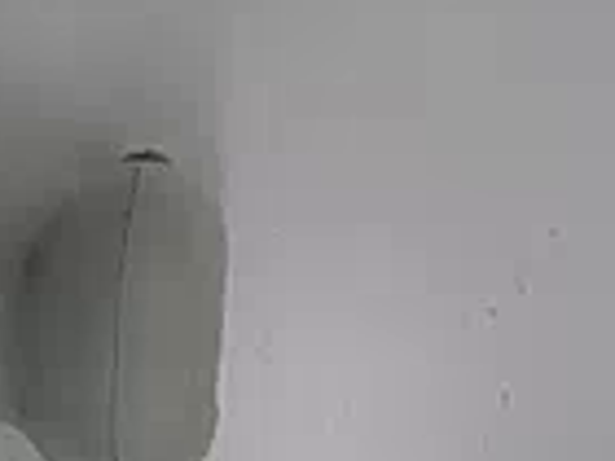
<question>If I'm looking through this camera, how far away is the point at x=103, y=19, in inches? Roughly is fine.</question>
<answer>9</answer>
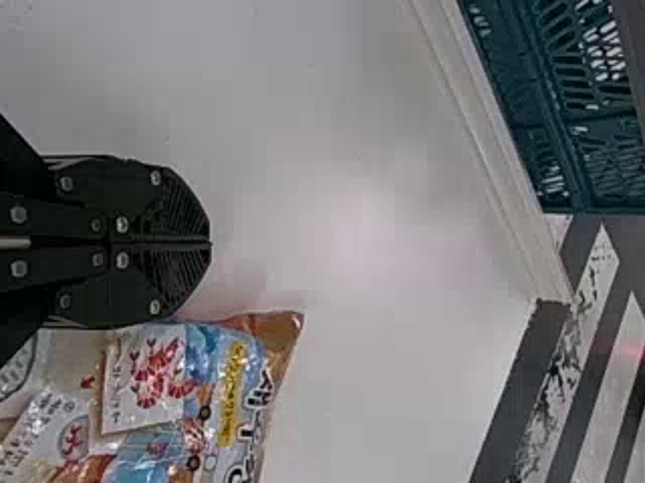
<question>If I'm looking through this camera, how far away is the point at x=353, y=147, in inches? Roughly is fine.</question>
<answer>11</answer>
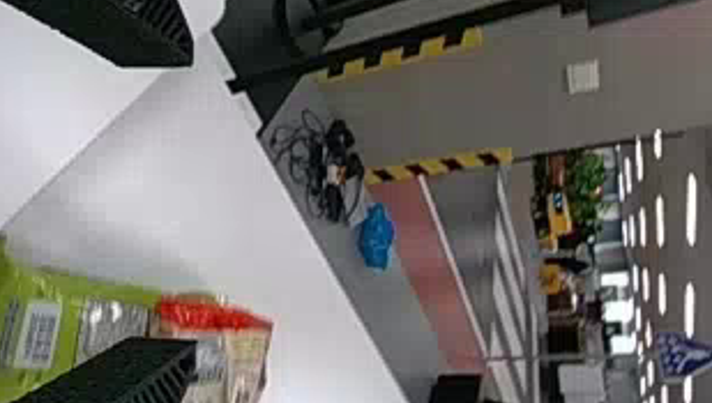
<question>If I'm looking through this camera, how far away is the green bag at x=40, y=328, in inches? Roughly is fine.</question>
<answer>12</answer>
